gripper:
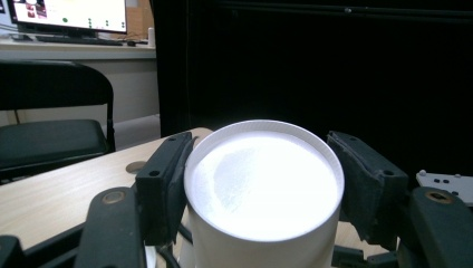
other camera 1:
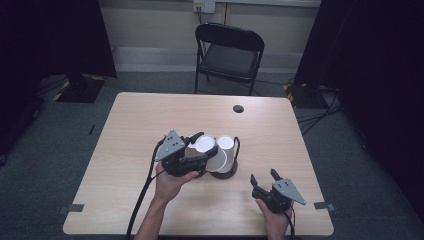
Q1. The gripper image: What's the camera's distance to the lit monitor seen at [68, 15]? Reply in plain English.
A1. It's about 144.5 cm away.

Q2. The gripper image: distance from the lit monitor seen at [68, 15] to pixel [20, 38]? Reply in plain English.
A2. 30.1 cm or so.

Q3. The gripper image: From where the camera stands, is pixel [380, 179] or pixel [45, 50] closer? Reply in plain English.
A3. Looks like pixel [380, 179].

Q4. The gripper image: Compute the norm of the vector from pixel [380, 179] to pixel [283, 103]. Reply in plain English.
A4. approx 113.4 cm

